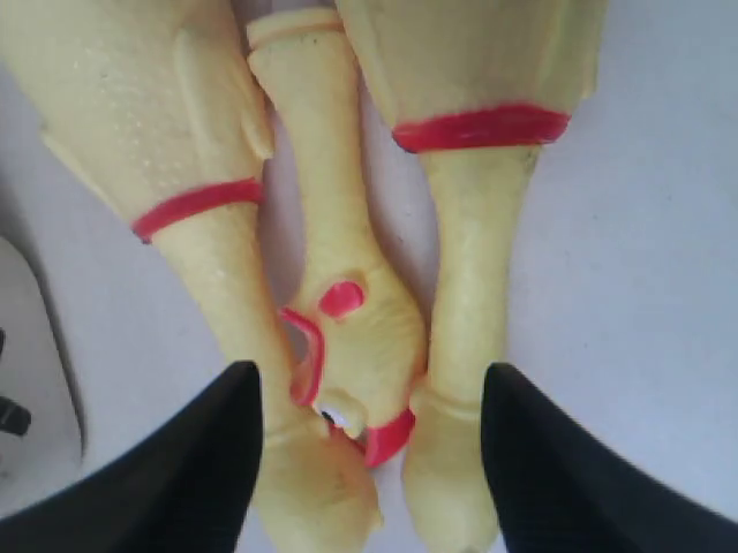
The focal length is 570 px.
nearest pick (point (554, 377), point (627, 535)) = point (627, 535)
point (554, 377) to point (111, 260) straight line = 21.1 cm
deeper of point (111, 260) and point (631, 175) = point (111, 260)
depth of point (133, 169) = 19.7 cm
